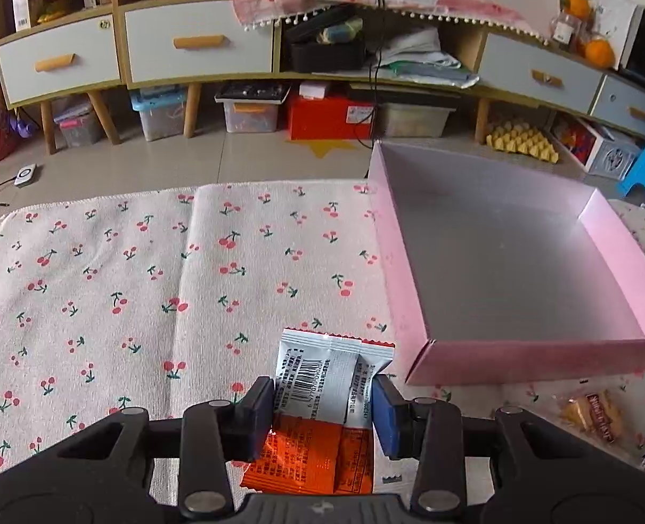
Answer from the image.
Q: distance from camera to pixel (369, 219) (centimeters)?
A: 31.7 cm
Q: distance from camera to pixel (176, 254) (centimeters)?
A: 27.4 cm
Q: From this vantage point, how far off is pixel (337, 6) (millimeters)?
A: 806 mm
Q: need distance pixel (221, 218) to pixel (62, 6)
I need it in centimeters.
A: 101.4 cm
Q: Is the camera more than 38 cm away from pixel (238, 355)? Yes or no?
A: No
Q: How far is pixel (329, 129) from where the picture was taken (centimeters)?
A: 104.2 cm
